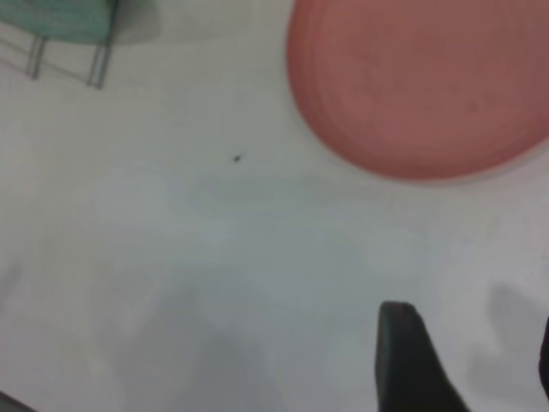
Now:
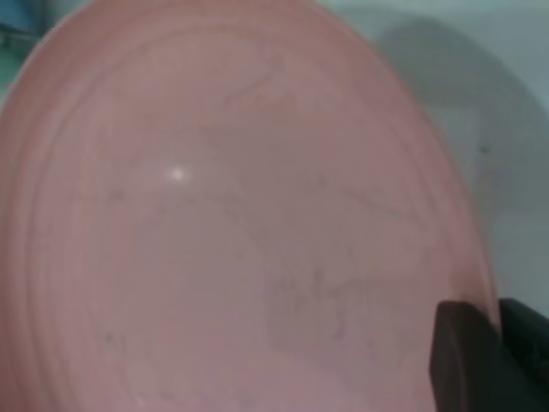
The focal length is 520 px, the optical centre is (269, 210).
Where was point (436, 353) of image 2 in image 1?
on the gripper
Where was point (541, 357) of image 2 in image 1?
on the gripper
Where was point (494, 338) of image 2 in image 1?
on the gripper
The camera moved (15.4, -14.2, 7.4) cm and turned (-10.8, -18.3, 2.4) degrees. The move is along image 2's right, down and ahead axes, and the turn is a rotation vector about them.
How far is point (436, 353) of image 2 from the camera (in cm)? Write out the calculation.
In image 1: it moves with the camera, so can't triangulate
Depth by eye ≈ 12.2 cm
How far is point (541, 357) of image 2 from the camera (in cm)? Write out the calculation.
In image 1: it moves with the camera, so can't triangulate
Depth by eye ≈ 10.7 cm
